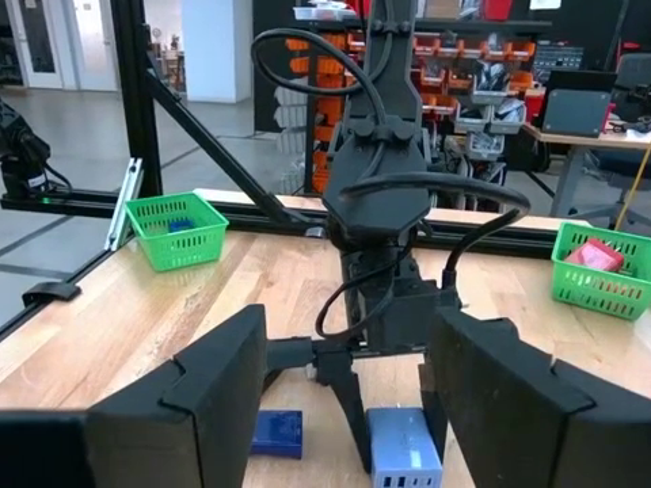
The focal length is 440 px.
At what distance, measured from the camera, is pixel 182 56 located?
509.6 centimetres

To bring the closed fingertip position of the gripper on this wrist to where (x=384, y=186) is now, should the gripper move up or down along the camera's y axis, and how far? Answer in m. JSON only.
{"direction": "up", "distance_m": 0.052}

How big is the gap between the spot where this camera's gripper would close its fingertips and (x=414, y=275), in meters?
0.214

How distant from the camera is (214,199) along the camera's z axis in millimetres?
779

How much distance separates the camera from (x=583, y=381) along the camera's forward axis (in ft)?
0.221

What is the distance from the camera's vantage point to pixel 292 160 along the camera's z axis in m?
3.215

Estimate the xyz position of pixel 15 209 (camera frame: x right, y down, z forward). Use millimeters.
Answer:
(-536, -60, 726)

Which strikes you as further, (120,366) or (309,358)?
(120,366)

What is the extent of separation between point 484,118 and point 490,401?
220.8 centimetres

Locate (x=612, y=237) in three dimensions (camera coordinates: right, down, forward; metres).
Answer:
(0.384, -0.008, 0.605)

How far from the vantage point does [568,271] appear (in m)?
0.527

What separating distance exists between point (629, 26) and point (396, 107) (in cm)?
518.1

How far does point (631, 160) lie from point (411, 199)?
283.7cm

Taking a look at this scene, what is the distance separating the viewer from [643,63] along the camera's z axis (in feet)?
8.228

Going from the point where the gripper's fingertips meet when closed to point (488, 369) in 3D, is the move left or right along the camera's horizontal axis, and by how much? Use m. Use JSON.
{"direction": "right", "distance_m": 0.023}

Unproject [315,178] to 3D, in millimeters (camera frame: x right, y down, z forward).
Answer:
(-69, -418, 2805)

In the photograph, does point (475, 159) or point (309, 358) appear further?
point (475, 159)

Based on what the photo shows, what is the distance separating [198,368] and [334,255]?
1.856ft

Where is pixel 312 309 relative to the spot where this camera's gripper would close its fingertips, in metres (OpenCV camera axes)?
(-0.021, 0.056, 0.394)

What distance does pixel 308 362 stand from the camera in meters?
0.309

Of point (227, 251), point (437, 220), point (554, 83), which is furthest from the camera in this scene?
point (554, 83)

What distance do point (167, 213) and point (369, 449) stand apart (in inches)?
19.34

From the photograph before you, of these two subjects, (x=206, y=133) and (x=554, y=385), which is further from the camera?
(x=206, y=133)

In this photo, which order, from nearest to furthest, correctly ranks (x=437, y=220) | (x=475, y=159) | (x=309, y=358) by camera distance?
(x=309, y=358), (x=437, y=220), (x=475, y=159)

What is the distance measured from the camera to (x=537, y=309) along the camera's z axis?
0.529 metres

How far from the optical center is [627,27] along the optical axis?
4232 mm

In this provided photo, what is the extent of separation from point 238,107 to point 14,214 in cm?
296.6
